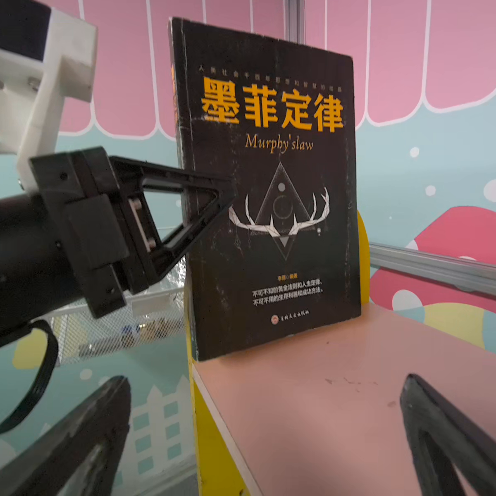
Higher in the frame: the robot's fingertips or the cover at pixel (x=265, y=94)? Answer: the cover at pixel (x=265, y=94)
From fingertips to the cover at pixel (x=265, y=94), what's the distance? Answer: 190 millimetres
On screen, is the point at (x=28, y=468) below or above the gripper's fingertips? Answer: below
